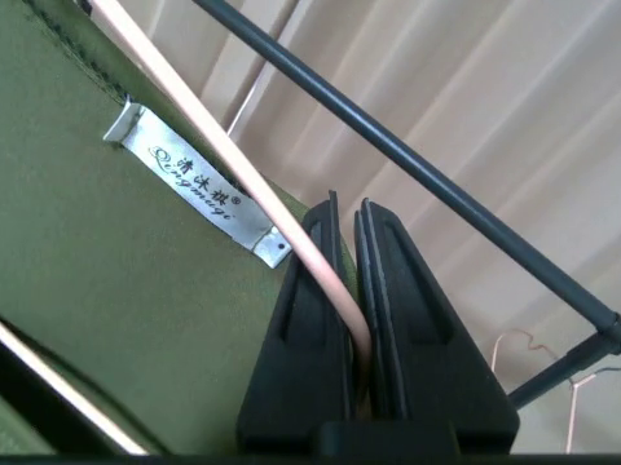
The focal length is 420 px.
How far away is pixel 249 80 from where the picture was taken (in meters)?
0.716

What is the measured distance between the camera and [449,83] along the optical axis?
1.943 feet

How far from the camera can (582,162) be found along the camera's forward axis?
56.6 centimetres

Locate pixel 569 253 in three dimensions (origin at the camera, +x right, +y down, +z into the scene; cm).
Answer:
(39.2, 3.2, 62.8)

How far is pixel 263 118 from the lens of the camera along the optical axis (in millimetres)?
735

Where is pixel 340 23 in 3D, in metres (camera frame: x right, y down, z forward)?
(0.045, -0.306, 0.617)

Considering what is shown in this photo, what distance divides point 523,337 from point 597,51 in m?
0.461

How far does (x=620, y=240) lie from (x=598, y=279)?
0.072 meters

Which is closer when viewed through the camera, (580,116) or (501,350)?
(580,116)

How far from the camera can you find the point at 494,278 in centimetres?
69.6

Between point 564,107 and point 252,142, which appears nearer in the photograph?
point 564,107

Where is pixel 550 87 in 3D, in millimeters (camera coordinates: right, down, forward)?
(315, -191, 546)

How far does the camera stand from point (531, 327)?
71.2 centimetres

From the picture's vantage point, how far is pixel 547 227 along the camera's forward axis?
0.626 meters

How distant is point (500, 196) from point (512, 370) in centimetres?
33.7

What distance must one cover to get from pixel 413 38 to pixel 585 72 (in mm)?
224

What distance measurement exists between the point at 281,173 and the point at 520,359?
1.782ft

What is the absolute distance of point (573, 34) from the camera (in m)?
0.512

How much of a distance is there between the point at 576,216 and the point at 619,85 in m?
0.180

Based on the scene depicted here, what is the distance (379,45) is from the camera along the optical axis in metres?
0.612
